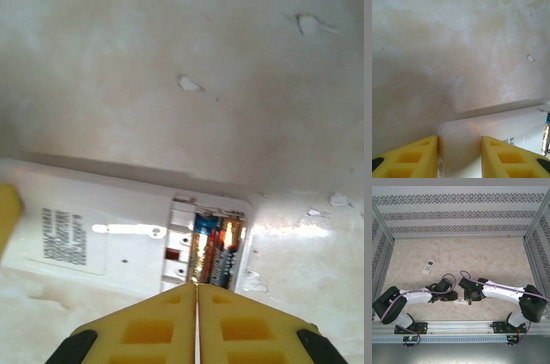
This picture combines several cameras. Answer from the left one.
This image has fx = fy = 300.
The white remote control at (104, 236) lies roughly 0.056 m from the fingertips.
